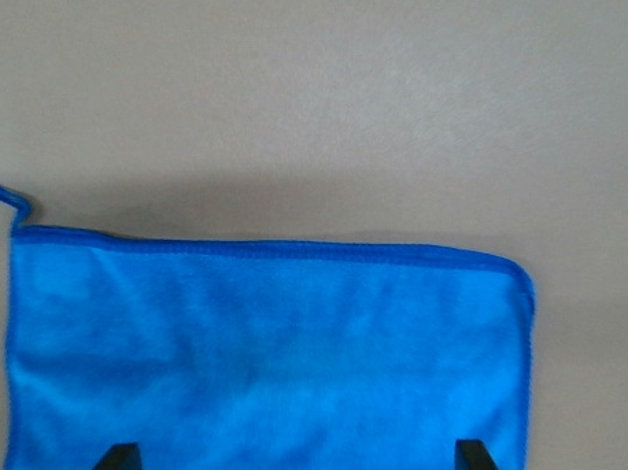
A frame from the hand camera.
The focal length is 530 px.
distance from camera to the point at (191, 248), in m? 0.288 metres
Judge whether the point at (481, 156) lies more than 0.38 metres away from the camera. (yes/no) no
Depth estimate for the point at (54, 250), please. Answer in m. 0.287 metres
